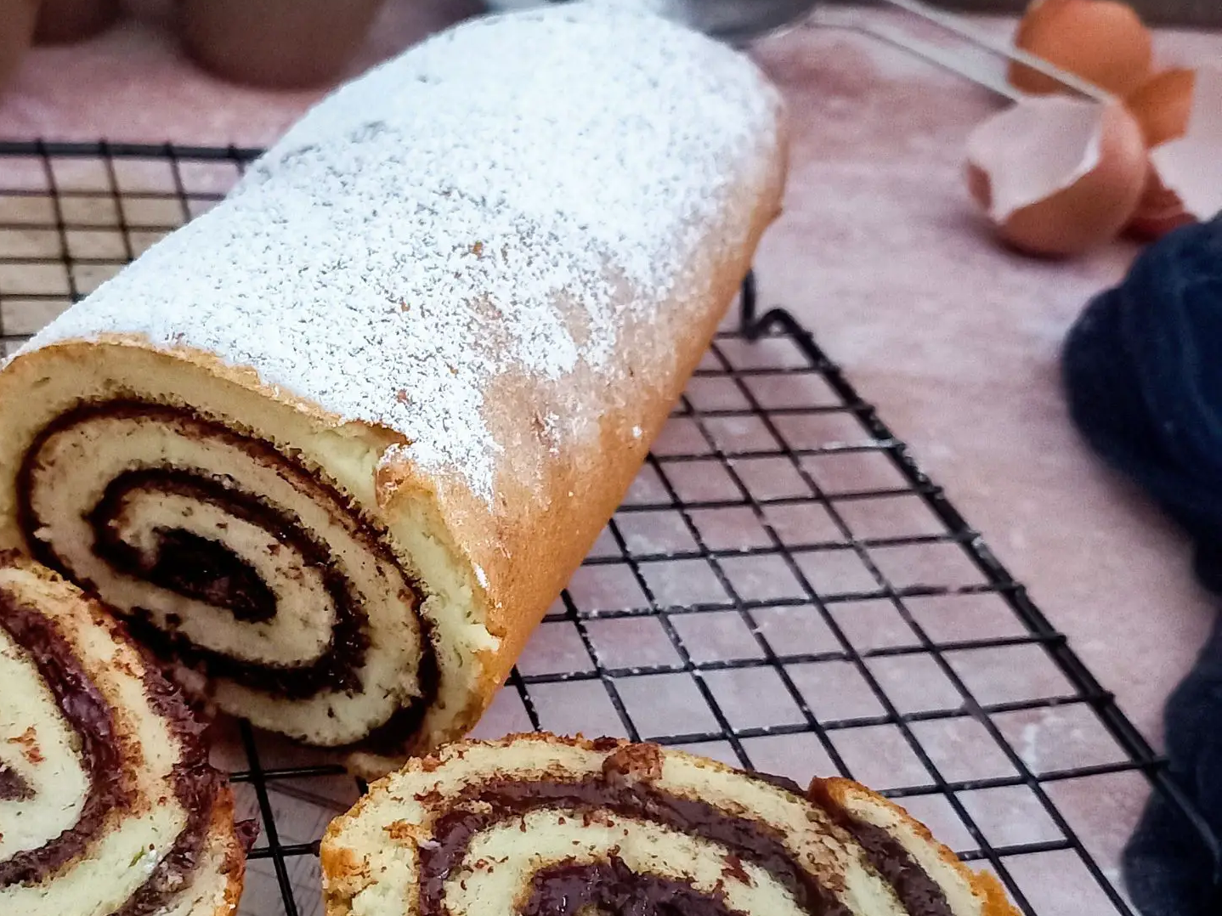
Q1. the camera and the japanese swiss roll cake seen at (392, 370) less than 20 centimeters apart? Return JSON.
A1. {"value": false}

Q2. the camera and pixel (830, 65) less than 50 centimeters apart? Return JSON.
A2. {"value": false}

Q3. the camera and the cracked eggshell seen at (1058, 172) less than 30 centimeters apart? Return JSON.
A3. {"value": false}

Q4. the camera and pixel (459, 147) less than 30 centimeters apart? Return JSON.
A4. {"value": false}

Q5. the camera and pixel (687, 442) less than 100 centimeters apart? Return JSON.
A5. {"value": true}

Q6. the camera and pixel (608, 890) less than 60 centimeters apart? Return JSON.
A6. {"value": true}

